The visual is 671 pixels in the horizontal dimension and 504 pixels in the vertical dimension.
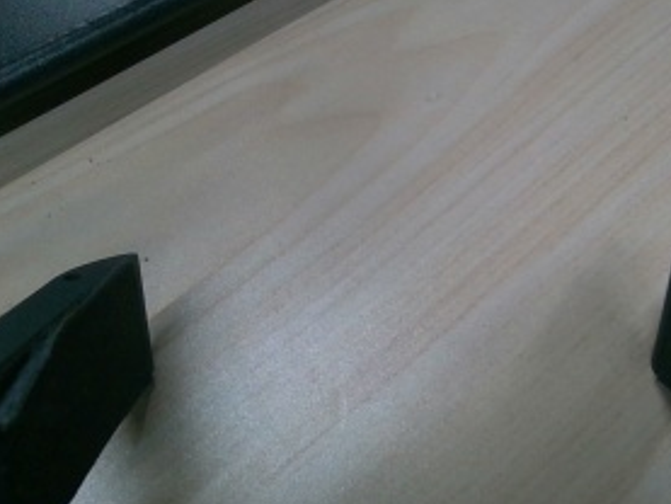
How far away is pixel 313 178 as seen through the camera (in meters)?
0.143

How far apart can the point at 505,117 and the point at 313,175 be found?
5.7 centimetres

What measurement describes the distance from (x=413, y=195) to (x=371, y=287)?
0.028m

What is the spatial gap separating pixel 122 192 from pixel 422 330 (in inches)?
3.46

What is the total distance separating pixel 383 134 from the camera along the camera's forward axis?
0.148 m

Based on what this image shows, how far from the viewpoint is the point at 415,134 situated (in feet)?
0.483

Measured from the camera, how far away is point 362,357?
0.120m

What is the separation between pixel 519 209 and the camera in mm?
135

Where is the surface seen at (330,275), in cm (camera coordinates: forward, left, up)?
(13.0, 0.1, -0.6)

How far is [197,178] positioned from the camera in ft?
0.474

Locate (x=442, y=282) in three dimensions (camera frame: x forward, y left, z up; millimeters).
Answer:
(128, -26, -7)

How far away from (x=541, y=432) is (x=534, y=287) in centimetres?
3.3

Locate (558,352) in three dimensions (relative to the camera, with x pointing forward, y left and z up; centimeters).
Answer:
(11.8, -5.1, -2.3)

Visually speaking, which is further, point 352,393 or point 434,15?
point 434,15

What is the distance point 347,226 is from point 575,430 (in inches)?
2.75

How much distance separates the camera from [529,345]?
11.9 cm

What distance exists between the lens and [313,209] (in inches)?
5.46

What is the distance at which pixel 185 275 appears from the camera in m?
0.133

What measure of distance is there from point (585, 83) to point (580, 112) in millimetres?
11

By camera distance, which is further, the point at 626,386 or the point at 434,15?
the point at 434,15

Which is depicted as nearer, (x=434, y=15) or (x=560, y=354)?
(x=560, y=354)
